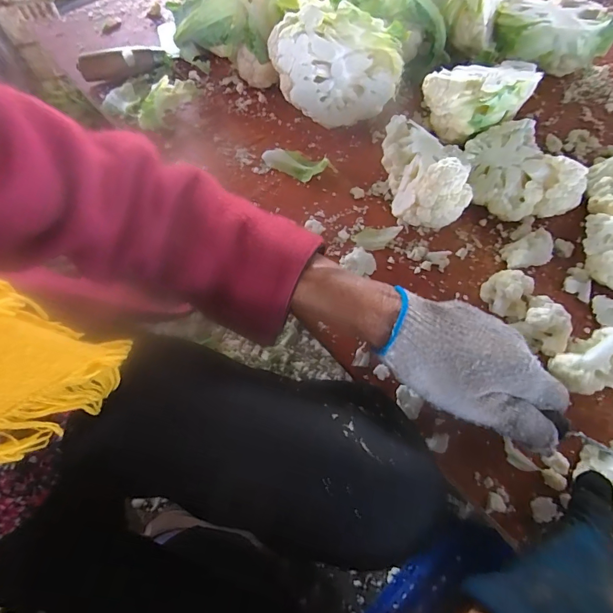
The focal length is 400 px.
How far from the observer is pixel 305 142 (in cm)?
44.0

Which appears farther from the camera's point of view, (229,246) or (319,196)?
(319,196)

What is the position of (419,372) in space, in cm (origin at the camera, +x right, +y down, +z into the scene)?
(7.2, 4.2, 25.7)

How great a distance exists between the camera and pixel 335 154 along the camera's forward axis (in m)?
0.435

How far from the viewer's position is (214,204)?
28.6 cm

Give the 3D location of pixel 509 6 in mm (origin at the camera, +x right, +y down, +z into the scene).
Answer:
(233, -344, 461)

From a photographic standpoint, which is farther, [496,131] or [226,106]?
[226,106]

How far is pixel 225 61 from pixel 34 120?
0.341 meters

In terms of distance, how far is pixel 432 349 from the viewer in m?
0.254

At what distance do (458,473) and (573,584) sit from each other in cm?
9.5

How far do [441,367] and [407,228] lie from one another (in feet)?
0.585

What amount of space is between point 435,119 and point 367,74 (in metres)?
0.081

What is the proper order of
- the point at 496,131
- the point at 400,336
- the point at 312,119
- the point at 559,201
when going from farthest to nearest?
1. the point at 312,119
2. the point at 496,131
3. the point at 559,201
4. the point at 400,336

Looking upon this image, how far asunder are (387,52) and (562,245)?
0.250m

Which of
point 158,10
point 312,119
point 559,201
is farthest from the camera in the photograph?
point 158,10

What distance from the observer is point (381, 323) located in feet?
0.858

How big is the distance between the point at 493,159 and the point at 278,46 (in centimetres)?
23.4

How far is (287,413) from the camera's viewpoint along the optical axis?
9.88 inches

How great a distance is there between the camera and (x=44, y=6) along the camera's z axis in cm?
74.3

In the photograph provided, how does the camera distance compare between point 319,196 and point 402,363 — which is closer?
point 402,363

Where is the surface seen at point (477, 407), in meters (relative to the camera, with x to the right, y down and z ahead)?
(0.108, 0.064, 0.255)

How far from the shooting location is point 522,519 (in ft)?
0.961

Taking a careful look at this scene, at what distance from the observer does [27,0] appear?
731mm
